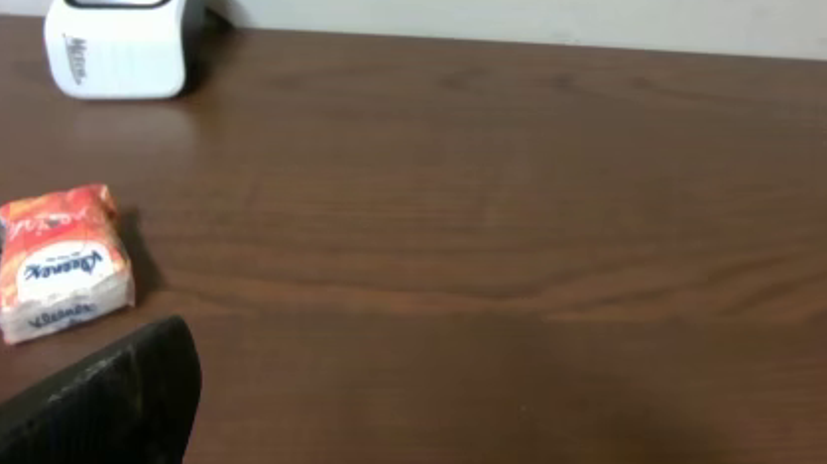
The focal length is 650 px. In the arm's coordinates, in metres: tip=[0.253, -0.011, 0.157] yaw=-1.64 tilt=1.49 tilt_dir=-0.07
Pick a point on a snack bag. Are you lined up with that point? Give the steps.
Snack bag: at (66, 278)
Going straight down, the gripper lands: below the image
Offset right in the image ≈ -0.189 m
Offset up in the image ≈ 0.146 m
Image right, in the arm's axes = (cos(yaw), sin(yaw)) = (cos(-1.64), sin(-1.64)) = (-0.069, -0.998)
Image up, in the arm's axes = (-sin(yaw), cos(yaw)) = (0.998, -0.069)
Move = offset right × image right + offset up × image up = -0.189 × (-0.069, -0.998) + 0.146 × (0.998, -0.069) = (0.159, 0.179) m
Target = tip + move = (0.253, -0.011) + (0.159, 0.179) = (0.412, 0.168) m
Distance to move = √(0.159² + 0.179²) = 0.239 m
Lined up (within 0.02 m)? 0.239 ≥ 0.02, so no
